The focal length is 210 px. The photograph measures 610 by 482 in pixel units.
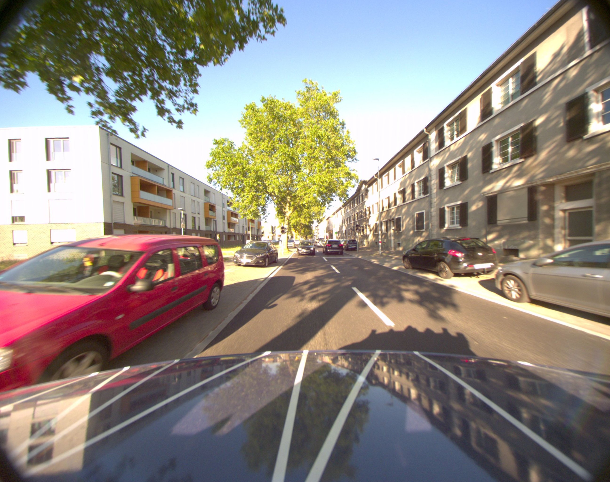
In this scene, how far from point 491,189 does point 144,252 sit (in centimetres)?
1489

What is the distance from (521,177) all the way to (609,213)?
3485 millimetres

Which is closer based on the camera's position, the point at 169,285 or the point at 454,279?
the point at 169,285

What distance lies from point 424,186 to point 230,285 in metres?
17.1

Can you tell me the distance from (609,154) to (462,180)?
640 cm

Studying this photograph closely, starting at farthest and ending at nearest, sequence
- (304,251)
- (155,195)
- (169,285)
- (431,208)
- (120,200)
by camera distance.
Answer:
(155,195) > (120,200) > (304,251) > (431,208) > (169,285)

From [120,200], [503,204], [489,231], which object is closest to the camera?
[503,204]

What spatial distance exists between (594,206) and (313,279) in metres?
10.1

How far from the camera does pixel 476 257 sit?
7148mm

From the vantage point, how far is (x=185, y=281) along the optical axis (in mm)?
3733

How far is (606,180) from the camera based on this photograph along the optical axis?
6.83 metres

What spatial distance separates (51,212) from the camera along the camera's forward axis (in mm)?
20908

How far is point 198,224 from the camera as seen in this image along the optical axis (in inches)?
1544

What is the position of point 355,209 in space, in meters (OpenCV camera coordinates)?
(9.85, -6.72, 42.86)

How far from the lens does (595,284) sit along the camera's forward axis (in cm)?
344

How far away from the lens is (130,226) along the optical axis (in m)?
24.2

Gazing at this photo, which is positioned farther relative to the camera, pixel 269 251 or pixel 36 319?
pixel 269 251

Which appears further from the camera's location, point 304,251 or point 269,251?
point 304,251

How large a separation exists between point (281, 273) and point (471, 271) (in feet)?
25.6

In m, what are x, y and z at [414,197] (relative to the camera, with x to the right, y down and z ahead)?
(9.80, -4.14, 19.45)

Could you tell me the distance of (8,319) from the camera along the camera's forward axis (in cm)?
197

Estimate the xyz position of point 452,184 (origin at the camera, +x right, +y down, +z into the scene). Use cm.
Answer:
(1008, -409, 1480)

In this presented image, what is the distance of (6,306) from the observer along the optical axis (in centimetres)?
212
